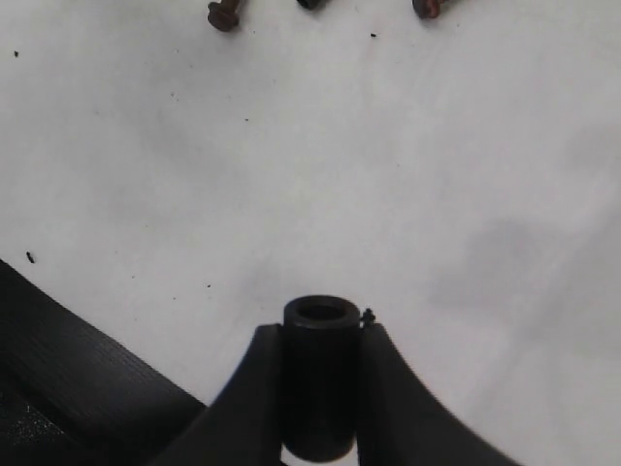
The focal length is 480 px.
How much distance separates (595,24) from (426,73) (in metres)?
0.101

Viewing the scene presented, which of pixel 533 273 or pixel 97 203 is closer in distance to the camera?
pixel 533 273

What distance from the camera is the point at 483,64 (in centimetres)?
29.0

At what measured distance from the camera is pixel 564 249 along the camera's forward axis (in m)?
0.277

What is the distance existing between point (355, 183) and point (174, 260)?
125 mm

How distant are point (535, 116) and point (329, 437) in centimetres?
24.3

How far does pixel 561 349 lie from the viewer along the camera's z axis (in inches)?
10.79

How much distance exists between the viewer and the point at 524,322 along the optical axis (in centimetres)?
27.7

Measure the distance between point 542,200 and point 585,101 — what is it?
0.063 meters

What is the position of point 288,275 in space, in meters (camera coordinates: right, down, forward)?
(-0.017, 0.039, 0.296)

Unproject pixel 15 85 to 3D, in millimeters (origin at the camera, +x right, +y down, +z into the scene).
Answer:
(-204, -86, 327)

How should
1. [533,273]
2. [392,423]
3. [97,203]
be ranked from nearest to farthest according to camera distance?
1. [392,423]
2. [533,273]
3. [97,203]

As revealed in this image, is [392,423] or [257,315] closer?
[392,423]

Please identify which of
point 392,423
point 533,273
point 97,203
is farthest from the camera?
point 97,203

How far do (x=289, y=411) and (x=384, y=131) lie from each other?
0.737ft

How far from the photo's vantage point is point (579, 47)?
0.284m

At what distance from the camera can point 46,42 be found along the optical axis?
32.7 centimetres

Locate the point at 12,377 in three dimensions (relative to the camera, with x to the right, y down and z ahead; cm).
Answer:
(-19.8, 10.7, 31.3)

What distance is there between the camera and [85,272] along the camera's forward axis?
0.312m

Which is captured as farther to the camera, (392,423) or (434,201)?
(434,201)

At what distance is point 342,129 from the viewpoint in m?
0.298

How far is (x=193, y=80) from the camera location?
12.27 inches

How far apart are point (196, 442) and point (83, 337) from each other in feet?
0.898
